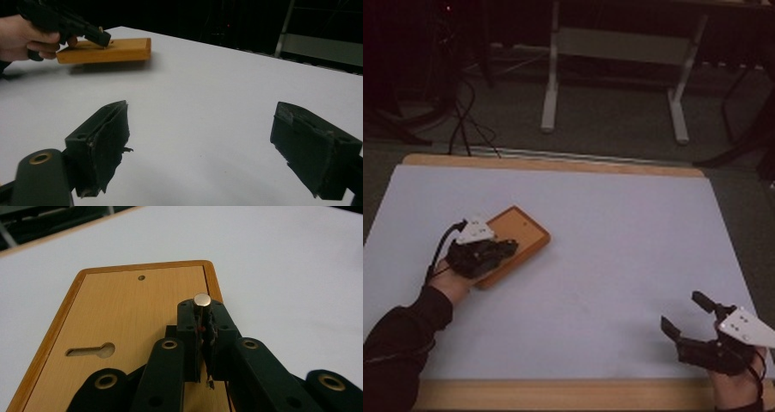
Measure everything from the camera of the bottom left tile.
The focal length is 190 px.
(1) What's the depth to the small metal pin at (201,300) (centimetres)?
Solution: 8.3cm
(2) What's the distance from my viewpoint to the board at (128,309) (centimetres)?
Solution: 11.5cm
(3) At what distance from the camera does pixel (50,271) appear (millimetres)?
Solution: 221mm
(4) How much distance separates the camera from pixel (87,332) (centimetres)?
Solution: 10.4cm
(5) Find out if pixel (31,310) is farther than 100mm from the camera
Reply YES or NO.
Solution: YES
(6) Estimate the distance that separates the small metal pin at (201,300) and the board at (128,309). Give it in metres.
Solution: 0.053m
